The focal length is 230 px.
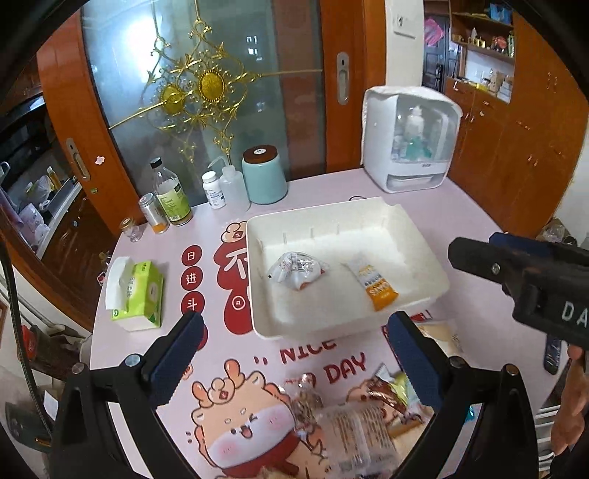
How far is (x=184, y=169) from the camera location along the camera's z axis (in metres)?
0.58

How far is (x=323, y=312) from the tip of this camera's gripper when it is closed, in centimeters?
27.4

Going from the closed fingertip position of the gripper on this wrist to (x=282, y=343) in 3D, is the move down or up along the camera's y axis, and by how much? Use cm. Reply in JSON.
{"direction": "down", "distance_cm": 11.1}

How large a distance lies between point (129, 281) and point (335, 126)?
66.8 cm

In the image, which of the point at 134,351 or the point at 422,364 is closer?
the point at 422,364

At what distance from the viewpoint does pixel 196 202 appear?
0.65 metres

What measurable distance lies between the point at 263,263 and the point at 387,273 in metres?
0.25

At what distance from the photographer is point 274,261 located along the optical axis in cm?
46.9

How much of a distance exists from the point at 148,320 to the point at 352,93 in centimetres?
74.7

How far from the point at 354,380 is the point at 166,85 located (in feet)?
2.44

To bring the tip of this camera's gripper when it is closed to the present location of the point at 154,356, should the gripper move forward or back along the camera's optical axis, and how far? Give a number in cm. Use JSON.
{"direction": "back", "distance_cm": 6.1}

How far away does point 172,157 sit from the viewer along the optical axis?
0.54 m

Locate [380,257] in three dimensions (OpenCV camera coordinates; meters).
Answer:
(0.184, 0.016, 0.454)

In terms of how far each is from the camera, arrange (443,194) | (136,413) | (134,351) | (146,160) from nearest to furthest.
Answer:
(136,413), (134,351), (146,160), (443,194)

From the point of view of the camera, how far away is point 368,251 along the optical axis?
0.47m

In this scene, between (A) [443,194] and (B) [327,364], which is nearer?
(B) [327,364]

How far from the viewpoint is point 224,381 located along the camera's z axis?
1.035 feet

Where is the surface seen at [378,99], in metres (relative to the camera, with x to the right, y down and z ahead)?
(0.208, -0.365, 0.435)

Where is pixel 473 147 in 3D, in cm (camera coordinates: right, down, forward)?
(160.5, -90.6, 138.1)

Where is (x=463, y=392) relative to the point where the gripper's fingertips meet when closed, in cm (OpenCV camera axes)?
(5.6, 1.2, -8.3)

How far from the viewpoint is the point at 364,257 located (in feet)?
1.48

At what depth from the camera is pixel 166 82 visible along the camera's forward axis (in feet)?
1.25

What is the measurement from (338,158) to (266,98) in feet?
0.98

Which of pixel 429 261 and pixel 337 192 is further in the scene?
pixel 337 192

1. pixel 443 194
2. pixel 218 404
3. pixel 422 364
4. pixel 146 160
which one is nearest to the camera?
pixel 422 364

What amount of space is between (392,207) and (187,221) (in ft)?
1.73

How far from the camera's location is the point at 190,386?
308 mm
